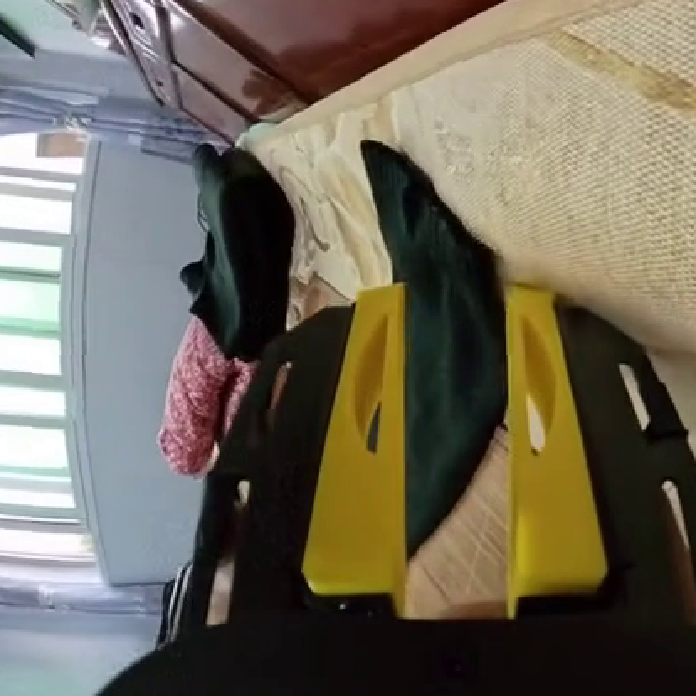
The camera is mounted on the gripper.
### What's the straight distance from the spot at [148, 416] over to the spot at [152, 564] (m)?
1.08 m.

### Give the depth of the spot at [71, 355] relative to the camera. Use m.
2.06 m.

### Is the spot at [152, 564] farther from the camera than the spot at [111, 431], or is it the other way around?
The spot at [152, 564].

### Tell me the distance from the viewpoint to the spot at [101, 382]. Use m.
2.16 m.

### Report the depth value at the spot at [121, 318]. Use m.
2.08 m.

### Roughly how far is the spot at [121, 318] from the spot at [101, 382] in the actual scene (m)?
0.34 m.

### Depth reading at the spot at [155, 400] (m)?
2.29 m.

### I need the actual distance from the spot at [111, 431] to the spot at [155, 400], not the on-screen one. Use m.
0.29 m.

